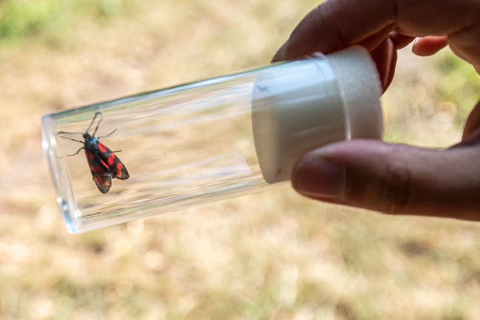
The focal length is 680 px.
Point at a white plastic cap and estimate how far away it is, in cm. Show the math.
Position in the image: (313, 107)
Endpoints: (255, 143), (376, 68)
Span in the image = √((376 - 255)² + (143 - 68)²) = 142 px
Actual span ≈ 3.5 cm
Distance = focal length · actual span / span in the image = 680 · 3.5 / 142 = 16.8 cm
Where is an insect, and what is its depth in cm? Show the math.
Position in the image: (100, 157)
Endpoints: (85, 131), (109, 189)
Span in the image = √((109 - 85)² + (189 - 131)²) = 63 px
Actual span ≈ 1.7 cm
Distance = focal length · actual span / span in the image = 680 · 1.7 / 63 = 18.3 cm
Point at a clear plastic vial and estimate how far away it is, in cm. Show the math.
Position in the image: (208, 138)
Endpoints: (54, 180), (377, 87)
Span in the image = √((377 - 54)² + (180 - 87)²) = 336 px
Actual span ≈ 9.1 cm
Distance = focal length · actual span / span in the image = 680 · 9.1 / 336 = 18.4 cm
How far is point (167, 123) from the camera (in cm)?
18.7
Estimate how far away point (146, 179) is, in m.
0.185
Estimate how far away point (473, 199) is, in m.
0.172
